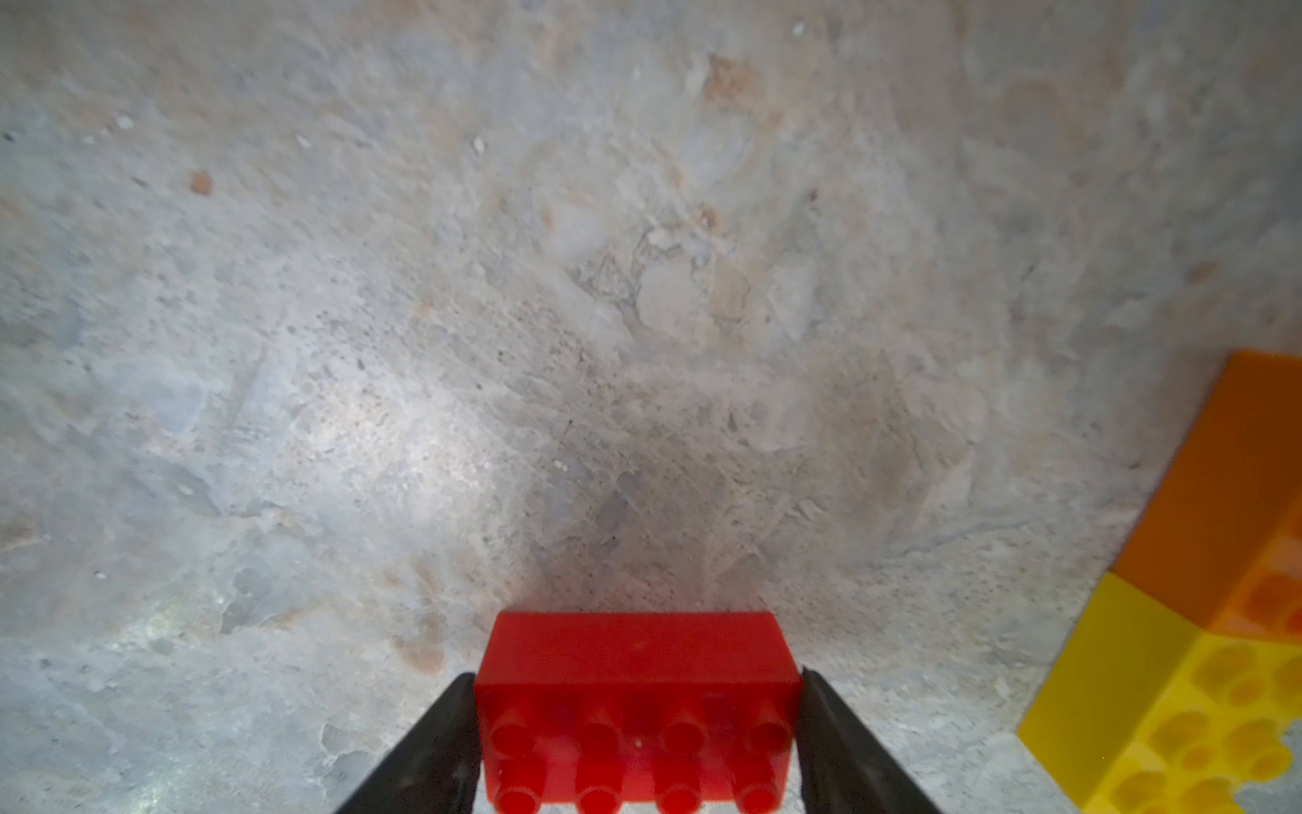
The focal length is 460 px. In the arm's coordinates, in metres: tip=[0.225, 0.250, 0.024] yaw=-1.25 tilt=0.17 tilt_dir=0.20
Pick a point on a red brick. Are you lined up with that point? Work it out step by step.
Red brick: at (635, 650)
Spot straight below the gripper: (636, 688)
Gap right in the image ≈ 0.000 m
Gap up in the image ≈ 0.010 m
Image right, in the arm's axes = (cos(yaw), sin(yaw)) = (cos(-1.25), sin(-1.25)) = (0.315, -0.949)
Image up, in the arm's axes = (-sin(yaw), cos(yaw)) = (0.949, 0.315)
Move = gap right × image right + gap up × image up = 0.000 × (0.315, -0.949) + 0.010 × (0.949, 0.315) = (0.009, 0.003) m
Goal = tip + move = (0.225, 0.250) + (0.009, 0.003) = (0.234, 0.253) m
Distance to move = √(0.009² + 0.003²) = 0.009 m
Lined up (within 0.02 m)? 0.009 < 0.02, so yes
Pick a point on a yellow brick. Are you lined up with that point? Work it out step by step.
Yellow brick: at (1128, 705)
Spot straight below the gripper: (636, 688)
Gap right in the image ≈ 0.104 m
Gap up in the image ≈ -0.002 m
Image right, in the arm's axes = (cos(yaw), sin(yaw)) = (cos(-1.25), sin(-1.25)) = (0.315, -0.949)
Image up, in the arm's axes = (-sin(yaw), cos(yaw)) = (0.949, 0.315)
Move = gap right × image right + gap up × image up = 0.104 × (0.315, -0.949) + (-0.002) × (0.949, 0.315) = (0.031, -0.099) m
Goal = tip + move = (0.225, 0.250) + (0.031, -0.099) = (0.256, 0.151) m
Distance to move = √(0.031² + (-0.099)²) = 0.104 m
Lined up (within 0.02 m)? 0.104 ≥ 0.02, so no
